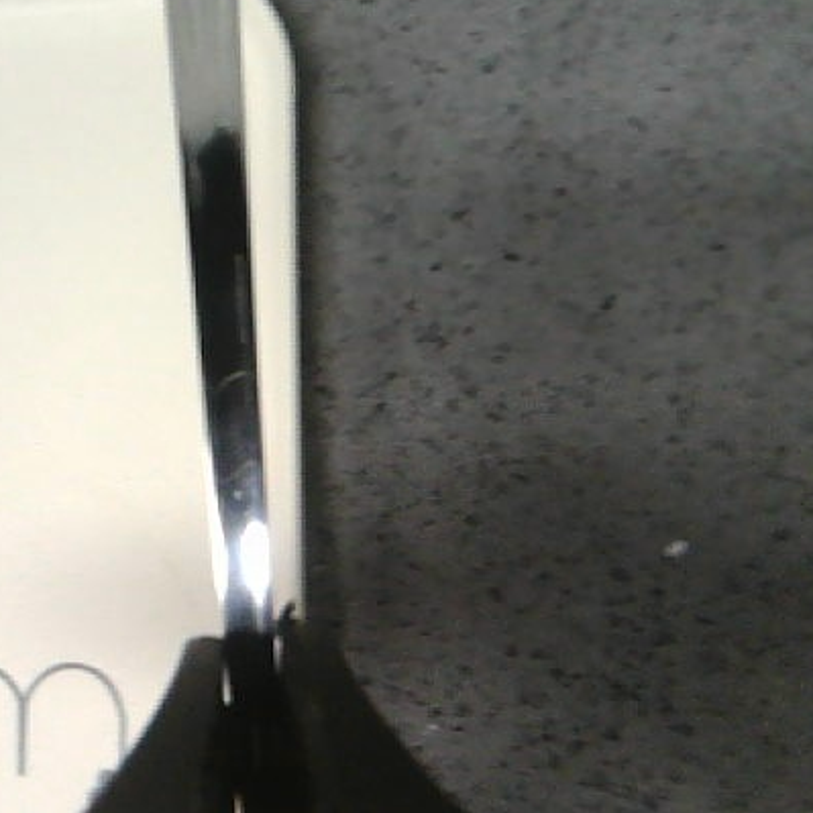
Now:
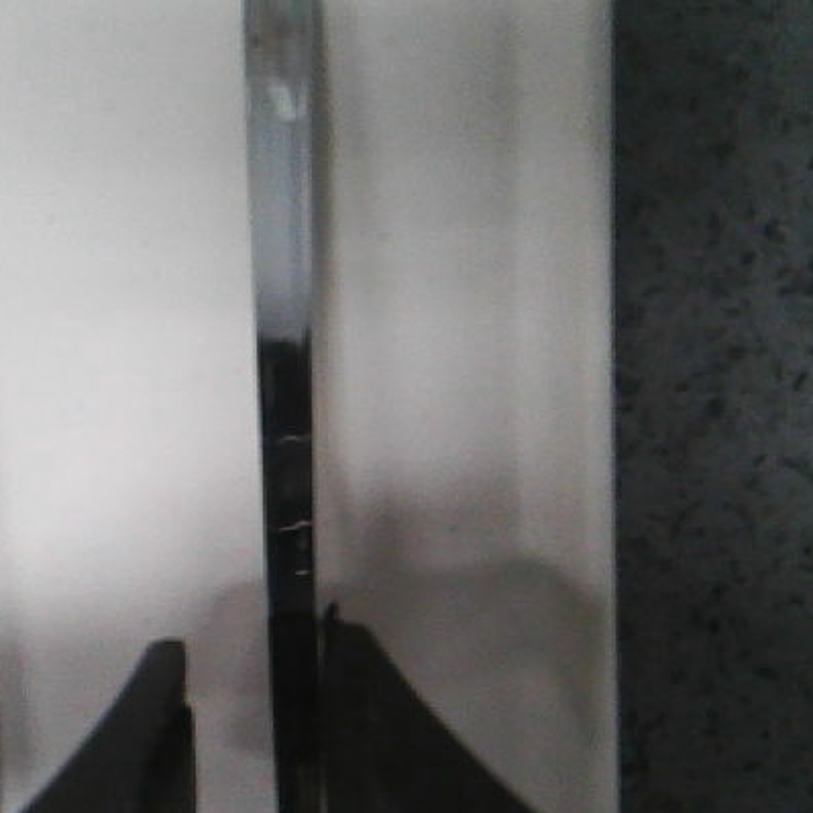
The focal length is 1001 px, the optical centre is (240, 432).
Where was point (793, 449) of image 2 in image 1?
[421, 431]
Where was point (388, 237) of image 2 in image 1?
[192, 306]
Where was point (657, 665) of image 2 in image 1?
[342, 558]
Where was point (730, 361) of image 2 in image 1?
[386, 380]
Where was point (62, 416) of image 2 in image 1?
[2, 409]
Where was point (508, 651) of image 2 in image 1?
hidden
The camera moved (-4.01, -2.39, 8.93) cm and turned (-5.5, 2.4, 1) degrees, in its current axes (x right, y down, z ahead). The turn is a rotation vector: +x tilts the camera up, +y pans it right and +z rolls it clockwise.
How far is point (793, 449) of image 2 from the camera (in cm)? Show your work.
In image 1: (421, 431)
Lens distortion: small
With the camera's turn undone = (421, 431) rotated by (5.5, -2.4, -1) degrees = (378, 332)
Shift in x = 378 - 793 = -415 px
Pixels from centre = 378 - 240 = 138 px
Depth = (focal length · move right - pixels from centre · move ahead) / shift = (1001 · (-4.01) - 138 · 8.93) / (-415) = (-4014.01 - 1232.34) / (-415) = -5246.35 / (-415) = 12.6 cm
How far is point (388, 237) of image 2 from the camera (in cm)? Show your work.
In image 1: (192, 306)
Lens distortion: small
With the camera's turn undone = (192, 306) rotated by (5.5, -2.4, -1) degrees = (146, 208)
Shift in x = 146 - 388 = -242 px
Pixels from centre = 146 - 240 = -94 px
Depth = (focal length · move right - pixels from centre · move ahead) / shift = (1001 · (-4.01) - (-94) · 8.93) / (-242) = (-4014.01 - (-839.42)) / (-242) = -3174.59 / (-242) = 13.1 cm
